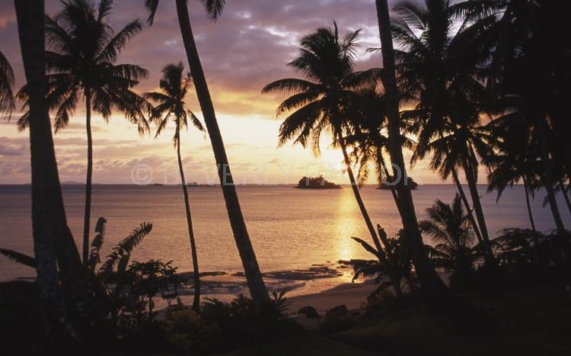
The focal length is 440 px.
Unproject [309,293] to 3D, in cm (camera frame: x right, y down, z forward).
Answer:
(153, 736, 2836)

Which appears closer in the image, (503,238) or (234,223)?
(234,223)

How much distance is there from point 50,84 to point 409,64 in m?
14.8

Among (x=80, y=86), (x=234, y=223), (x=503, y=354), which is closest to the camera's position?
(x=503, y=354)

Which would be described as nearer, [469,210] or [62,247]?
[62,247]

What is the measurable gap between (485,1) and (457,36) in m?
1.41

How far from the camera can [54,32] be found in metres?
17.5

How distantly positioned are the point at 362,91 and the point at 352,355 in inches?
546

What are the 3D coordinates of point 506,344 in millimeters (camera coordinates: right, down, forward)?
(4371, 3280, 8758)

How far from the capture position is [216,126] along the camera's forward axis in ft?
35.4

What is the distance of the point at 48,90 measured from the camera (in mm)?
18328

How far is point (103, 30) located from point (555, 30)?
677 inches

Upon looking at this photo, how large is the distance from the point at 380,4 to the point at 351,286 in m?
22.4

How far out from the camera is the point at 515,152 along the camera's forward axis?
2191 cm

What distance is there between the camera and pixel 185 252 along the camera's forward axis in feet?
143

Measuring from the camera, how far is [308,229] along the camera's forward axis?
68.9 m

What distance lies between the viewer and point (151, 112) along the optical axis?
21156 millimetres

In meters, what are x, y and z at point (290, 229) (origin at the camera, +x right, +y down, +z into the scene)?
(0.75, 7.85, 67.19)

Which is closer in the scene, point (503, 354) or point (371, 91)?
point (503, 354)

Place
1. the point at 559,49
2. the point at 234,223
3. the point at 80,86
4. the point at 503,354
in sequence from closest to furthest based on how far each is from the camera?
the point at 503,354 < the point at 234,223 < the point at 559,49 < the point at 80,86

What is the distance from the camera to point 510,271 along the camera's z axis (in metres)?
15.6

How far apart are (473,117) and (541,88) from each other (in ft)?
12.3

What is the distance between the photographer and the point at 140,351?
9.06m
